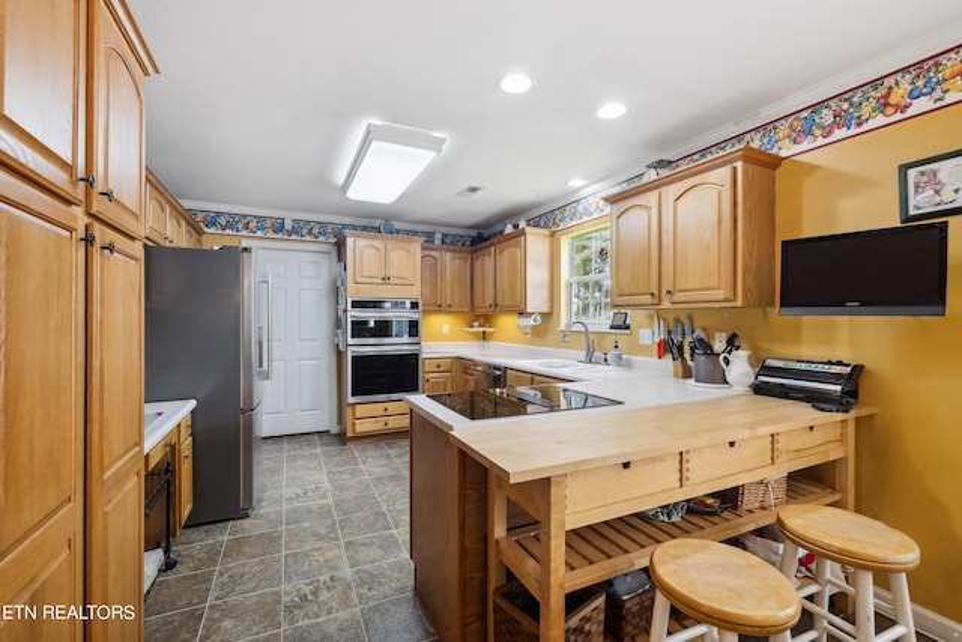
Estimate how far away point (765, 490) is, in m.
1.712
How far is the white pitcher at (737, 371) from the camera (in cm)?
223.2
